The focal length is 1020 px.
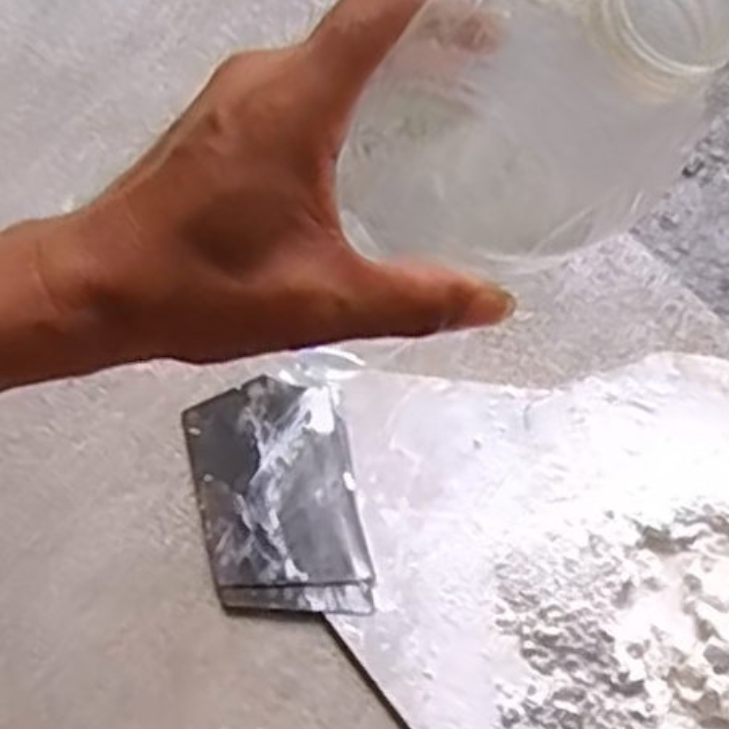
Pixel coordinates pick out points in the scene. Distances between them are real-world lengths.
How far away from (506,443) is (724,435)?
0.146 metres

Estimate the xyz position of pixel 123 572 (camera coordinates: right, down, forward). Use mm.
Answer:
(-155, 133, 651)

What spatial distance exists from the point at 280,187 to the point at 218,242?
0.023 metres

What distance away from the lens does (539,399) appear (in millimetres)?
699

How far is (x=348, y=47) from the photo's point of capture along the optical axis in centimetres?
27.0

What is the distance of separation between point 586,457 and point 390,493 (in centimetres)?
13.2

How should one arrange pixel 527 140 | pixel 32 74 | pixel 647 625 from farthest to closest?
pixel 32 74, pixel 647 625, pixel 527 140

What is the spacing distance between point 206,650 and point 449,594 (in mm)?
157

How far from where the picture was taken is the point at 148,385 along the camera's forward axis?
26.37 inches

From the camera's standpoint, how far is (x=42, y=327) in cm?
28.3

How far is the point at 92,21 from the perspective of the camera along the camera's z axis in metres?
0.730

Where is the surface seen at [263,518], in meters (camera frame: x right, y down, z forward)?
(-0.066, 0.099, 0.659)

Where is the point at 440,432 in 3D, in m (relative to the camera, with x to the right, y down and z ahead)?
(0.049, 0.044, 0.685)

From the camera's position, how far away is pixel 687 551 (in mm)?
656

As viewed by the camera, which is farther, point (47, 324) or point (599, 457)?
point (599, 457)

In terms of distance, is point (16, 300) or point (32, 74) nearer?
point (16, 300)

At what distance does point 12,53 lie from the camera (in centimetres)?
71.2

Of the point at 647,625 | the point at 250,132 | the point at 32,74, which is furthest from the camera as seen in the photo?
the point at 32,74

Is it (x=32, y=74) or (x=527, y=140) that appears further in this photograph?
(x=32, y=74)

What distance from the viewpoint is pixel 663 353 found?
0.720 metres

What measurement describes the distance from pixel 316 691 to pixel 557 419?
0.775 feet

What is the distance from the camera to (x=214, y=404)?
2.210 feet

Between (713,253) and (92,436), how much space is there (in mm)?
634
